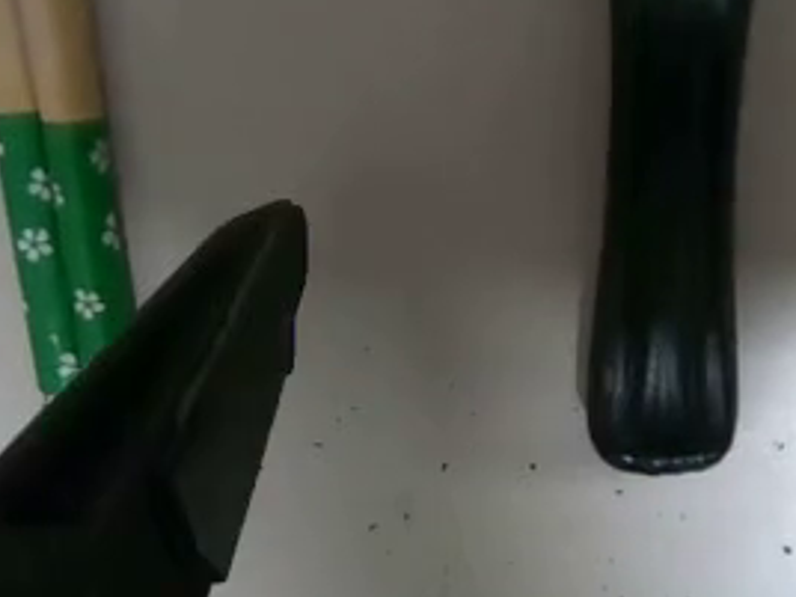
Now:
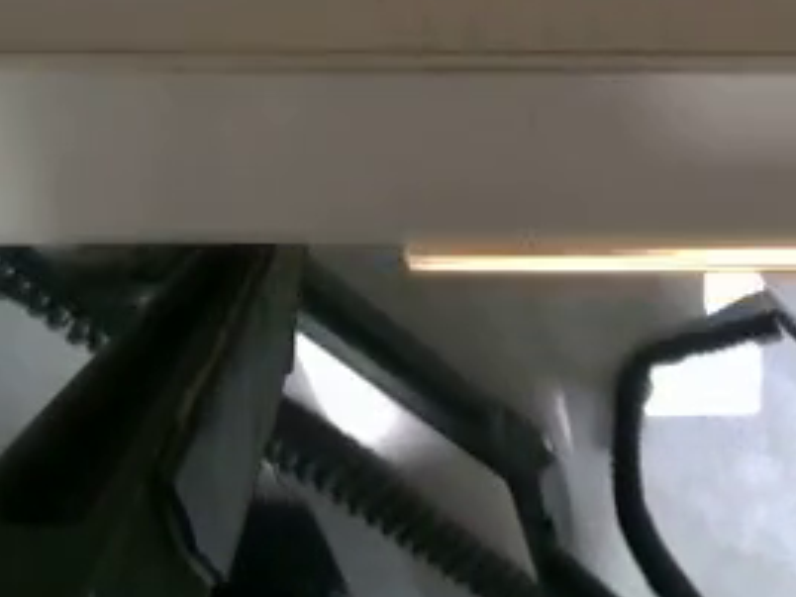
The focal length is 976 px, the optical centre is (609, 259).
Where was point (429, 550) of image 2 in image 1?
out of view
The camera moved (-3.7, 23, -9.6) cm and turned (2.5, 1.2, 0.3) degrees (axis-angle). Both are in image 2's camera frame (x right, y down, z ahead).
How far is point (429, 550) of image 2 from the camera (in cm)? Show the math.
Same point in image 1: out of view, so can't triangulate
Estimated depth ≈ 43.1 cm
